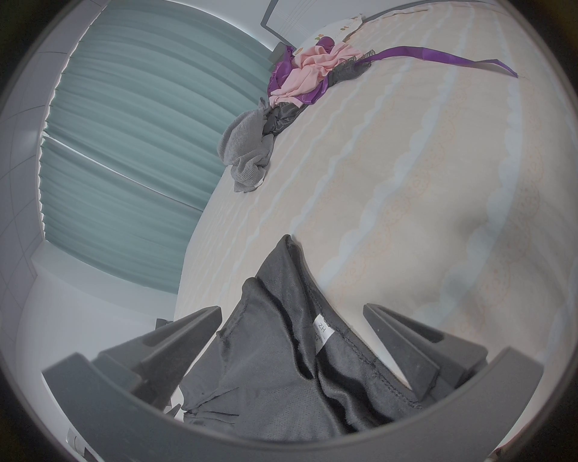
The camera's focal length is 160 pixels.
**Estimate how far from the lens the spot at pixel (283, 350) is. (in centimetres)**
Approximately 11.2 centimetres.

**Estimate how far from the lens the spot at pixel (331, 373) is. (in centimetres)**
Approximately 8.6 centimetres.

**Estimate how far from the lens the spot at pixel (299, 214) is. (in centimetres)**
Approximately 18.6 centimetres.

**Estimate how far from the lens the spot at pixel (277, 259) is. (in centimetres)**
Approximately 16.7 centimetres.

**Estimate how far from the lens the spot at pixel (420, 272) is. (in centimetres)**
Approximately 7.4 centimetres.

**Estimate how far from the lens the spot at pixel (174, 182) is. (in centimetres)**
Approximately 127.8 centimetres.

